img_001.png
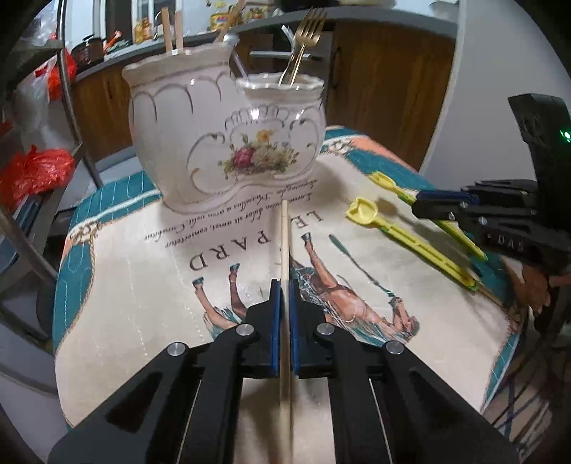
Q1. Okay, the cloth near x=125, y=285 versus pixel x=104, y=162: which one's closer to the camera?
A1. It's the cloth near x=125, y=285.

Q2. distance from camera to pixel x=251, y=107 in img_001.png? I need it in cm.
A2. About 14.4 centimeters.

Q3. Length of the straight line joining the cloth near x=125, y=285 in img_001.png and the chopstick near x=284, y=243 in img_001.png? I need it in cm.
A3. 12.4 centimeters or so.

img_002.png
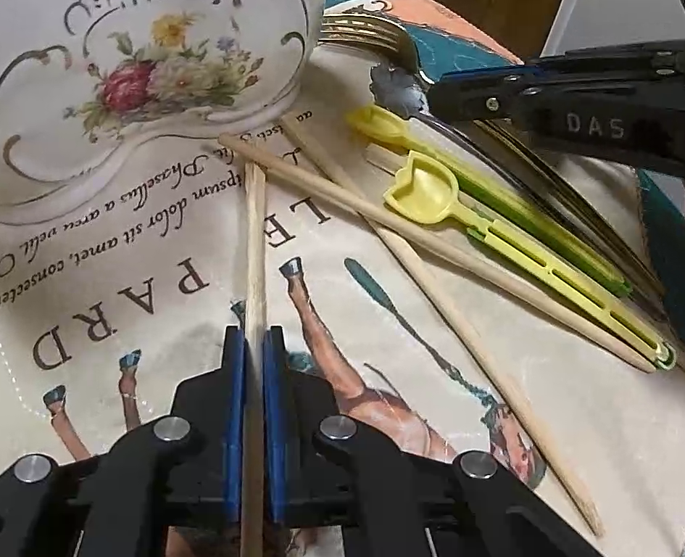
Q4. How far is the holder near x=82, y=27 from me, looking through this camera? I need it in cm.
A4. Approximately 8.9 centimeters.

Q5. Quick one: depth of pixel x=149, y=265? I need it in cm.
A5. Roughly 13.6 centimeters.

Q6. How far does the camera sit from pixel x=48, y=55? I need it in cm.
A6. It's about 8.5 centimeters away.

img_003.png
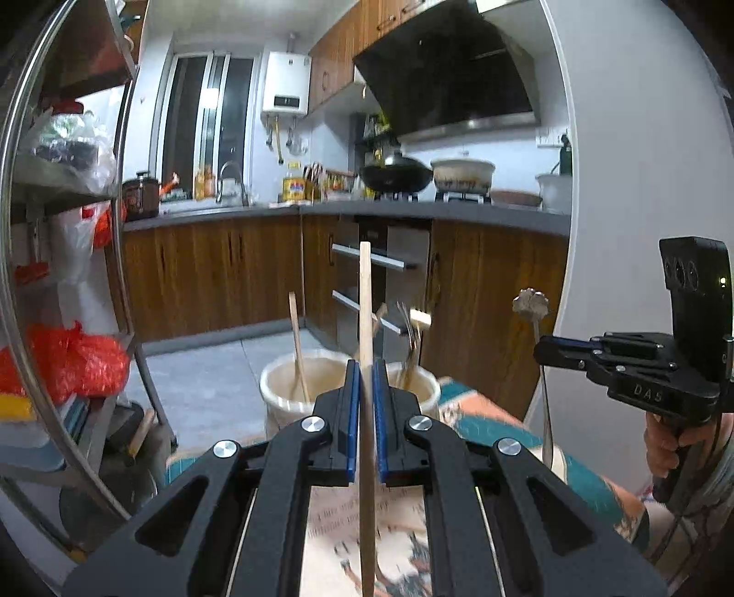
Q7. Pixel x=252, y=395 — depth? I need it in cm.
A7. Estimated at 114.8 centimeters.

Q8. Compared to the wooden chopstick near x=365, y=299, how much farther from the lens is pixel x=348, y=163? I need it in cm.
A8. Around 179.8 centimeters, I think.

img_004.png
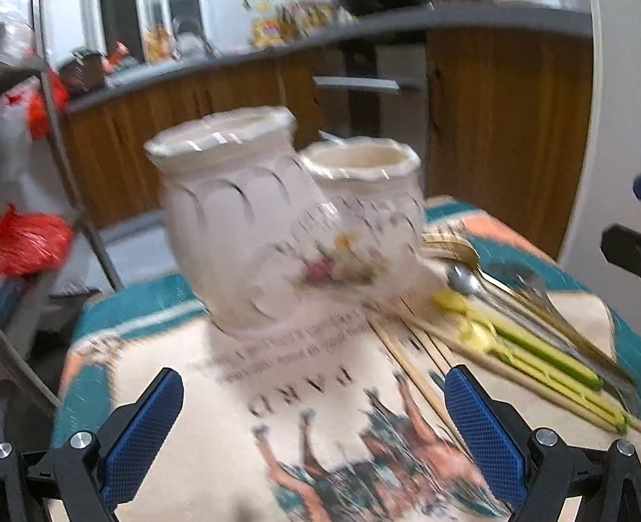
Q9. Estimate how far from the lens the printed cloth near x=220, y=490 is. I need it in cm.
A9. The printed cloth near x=220, y=490 sits about 12.3 centimeters away.

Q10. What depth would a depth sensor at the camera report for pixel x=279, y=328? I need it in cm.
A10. It's roughly 20.9 centimeters from the lens.

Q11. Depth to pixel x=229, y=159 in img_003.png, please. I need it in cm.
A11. It's about 181.3 centimeters away.

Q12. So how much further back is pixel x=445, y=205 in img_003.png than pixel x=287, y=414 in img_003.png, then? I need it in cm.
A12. Roughly 47.3 centimeters farther from the camera.

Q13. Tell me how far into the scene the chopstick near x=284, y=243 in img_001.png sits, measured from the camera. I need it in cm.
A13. About 15.2 centimeters.

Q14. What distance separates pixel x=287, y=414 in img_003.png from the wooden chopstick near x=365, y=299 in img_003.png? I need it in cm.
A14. About 9.9 centimeters apart.

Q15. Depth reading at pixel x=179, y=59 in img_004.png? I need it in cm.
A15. I'd estimate 151.9 centimeters.

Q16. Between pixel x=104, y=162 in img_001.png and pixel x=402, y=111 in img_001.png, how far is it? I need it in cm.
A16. That's roughly 177.7 centimeters.

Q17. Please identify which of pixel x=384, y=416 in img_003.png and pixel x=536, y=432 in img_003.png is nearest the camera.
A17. Closer: pixel x=384, y=416 in img_003.png

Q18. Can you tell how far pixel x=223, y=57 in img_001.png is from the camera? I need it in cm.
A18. 10.7 centimeters, roughly.

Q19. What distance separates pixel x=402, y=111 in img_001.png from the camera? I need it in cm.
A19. Depth: 42.1 centimeters.

